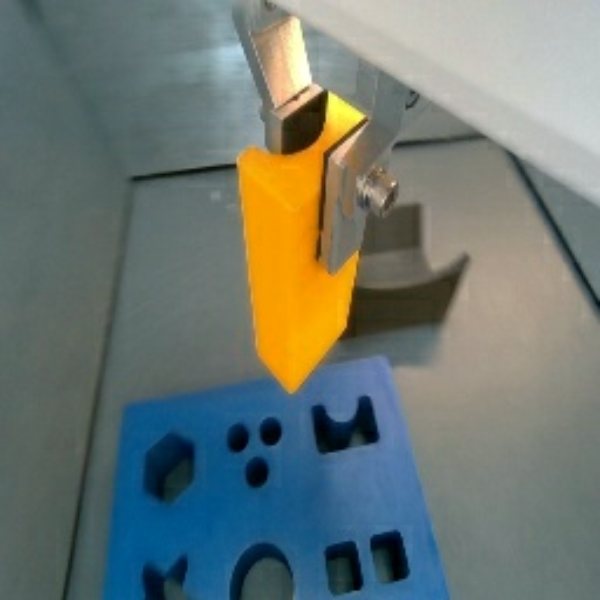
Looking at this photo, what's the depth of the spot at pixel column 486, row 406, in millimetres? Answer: 350 millimetres.
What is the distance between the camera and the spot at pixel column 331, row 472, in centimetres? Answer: 27.7 centimetres.
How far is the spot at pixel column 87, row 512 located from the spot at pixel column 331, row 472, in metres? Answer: 0.214 metres.
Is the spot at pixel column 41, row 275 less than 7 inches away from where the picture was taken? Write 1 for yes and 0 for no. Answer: 0
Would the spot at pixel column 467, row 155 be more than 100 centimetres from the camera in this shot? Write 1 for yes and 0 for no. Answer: 0
